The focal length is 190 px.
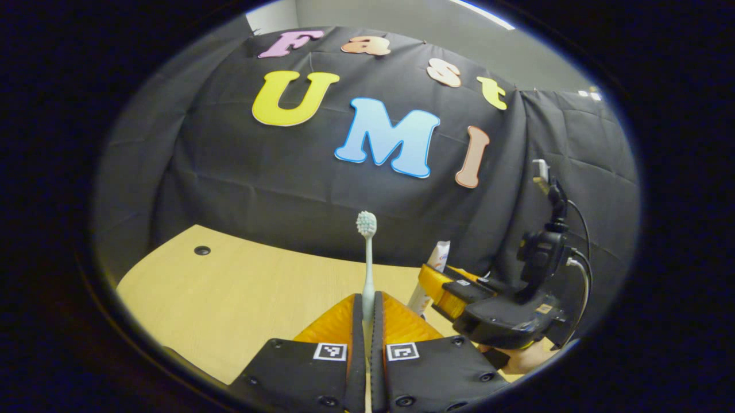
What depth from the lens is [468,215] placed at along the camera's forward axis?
859 mm

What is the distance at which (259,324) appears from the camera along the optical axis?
10.47 inches

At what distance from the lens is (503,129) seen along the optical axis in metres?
0.79

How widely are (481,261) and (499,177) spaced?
1.911ft

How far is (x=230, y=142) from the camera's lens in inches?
23.73

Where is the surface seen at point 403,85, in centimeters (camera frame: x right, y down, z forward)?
(17.3, -69.8, 69.5)

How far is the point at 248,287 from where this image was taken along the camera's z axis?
376 mm

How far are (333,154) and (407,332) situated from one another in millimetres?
744

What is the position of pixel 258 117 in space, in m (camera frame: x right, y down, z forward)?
(-0.491, -0.474, 0.613)

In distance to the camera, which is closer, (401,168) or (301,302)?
(301,302)

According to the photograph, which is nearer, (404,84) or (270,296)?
(270,296)

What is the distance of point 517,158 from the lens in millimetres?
838

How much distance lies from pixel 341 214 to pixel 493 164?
34.34 inches

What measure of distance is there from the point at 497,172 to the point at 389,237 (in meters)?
0.75

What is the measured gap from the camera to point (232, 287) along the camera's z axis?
0.34m

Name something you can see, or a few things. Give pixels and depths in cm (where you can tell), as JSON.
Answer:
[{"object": "toothbrush", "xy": [367, 258]}, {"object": "desk", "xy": [229, 297], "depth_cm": 30.2}]

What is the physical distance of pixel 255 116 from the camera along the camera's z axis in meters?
0.61

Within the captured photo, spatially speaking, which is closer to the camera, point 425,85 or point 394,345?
point 394,345
